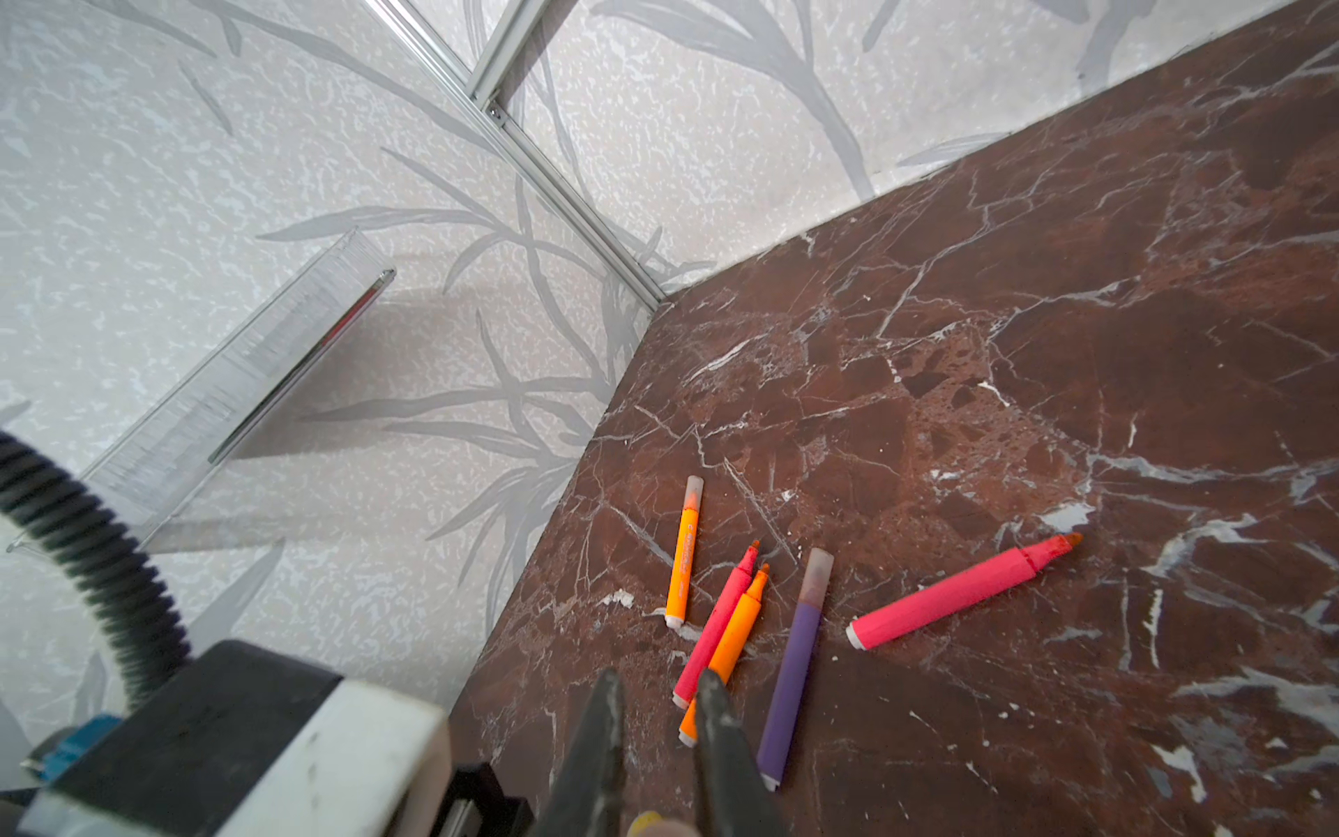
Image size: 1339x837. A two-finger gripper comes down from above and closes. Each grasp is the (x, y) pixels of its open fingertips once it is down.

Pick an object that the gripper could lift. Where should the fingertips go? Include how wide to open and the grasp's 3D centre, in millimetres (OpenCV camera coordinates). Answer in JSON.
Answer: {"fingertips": [[941, 569], [977, 630]], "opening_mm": 35, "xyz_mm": [166, 89, 254]}

